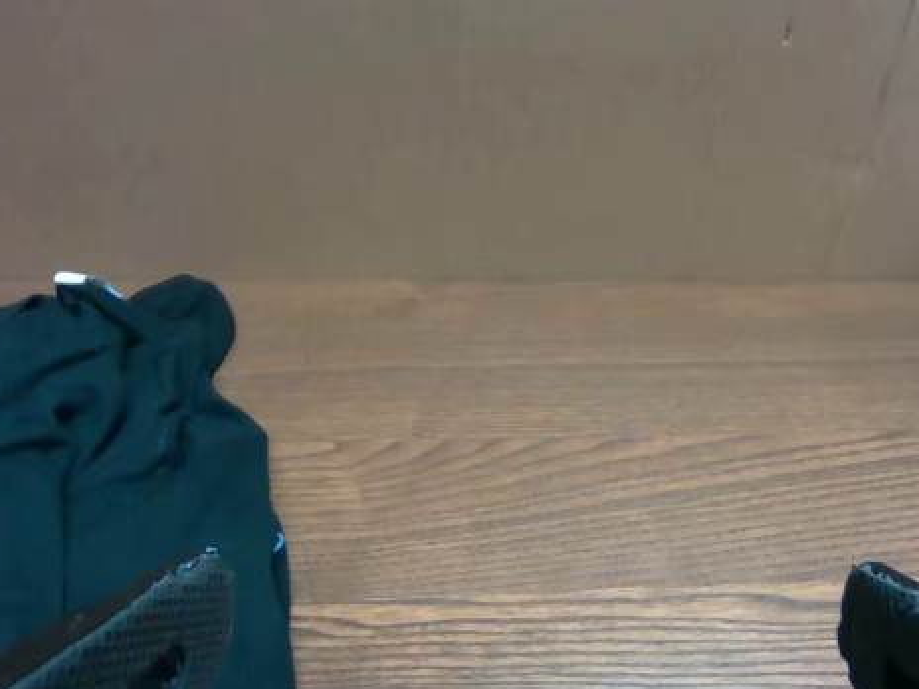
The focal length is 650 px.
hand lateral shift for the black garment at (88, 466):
220 mm left.
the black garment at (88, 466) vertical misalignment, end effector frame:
111 mm down.
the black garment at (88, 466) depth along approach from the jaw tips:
183 mm.
